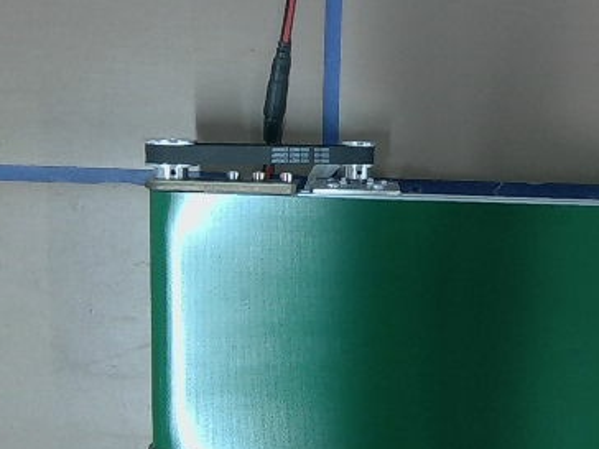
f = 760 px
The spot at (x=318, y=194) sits 406 millimetres from the camera.
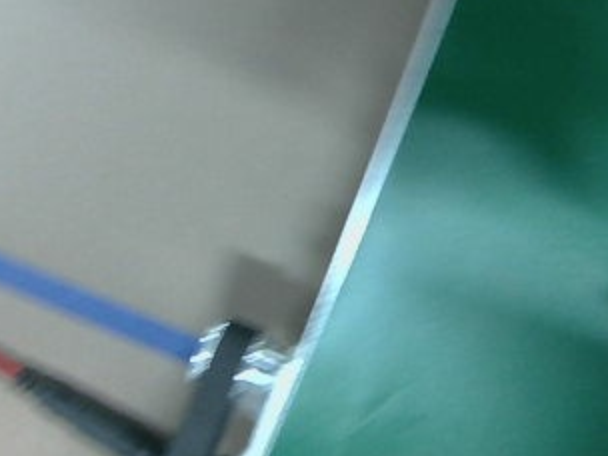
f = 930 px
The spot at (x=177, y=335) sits 308 millimetres from the camera.
